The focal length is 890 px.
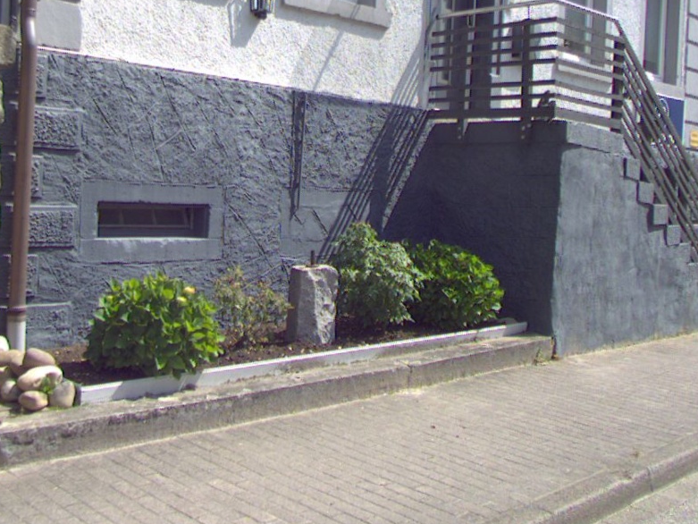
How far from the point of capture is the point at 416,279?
6.98m

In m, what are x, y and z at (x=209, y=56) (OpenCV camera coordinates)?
(-1.00, -1.43, 6.28)

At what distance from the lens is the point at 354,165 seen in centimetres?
742

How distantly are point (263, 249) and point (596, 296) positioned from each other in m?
2.99

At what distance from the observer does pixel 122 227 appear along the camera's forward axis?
5.96 m

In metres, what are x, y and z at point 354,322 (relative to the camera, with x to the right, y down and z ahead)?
(0.03, 0.45, 7.05)

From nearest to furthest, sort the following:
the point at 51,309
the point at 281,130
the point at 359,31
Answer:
the point at 51,309 < the point at 281,130 < the point at 359,31

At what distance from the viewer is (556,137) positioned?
24.6 feet

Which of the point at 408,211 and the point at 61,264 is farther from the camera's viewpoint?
the point at 408,211

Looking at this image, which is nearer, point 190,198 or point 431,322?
point 190,198

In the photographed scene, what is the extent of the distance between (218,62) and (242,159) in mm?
709

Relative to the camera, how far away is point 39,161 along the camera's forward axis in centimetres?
522

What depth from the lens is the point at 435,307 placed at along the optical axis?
7.11 m

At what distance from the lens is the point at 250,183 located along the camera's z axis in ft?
21.6

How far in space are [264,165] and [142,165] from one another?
112 centimetres

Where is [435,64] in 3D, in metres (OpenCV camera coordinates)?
(0.76, -1.71, 8.13)

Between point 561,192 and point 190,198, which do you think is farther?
point 561,192

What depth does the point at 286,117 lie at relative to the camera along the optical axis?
6.80 meters

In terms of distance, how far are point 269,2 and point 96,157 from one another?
77.4 inches

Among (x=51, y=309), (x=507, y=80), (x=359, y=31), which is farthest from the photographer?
(x=507, y=80)

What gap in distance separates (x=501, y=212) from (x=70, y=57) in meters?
4.03

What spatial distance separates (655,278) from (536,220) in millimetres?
1722

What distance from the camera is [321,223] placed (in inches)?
283
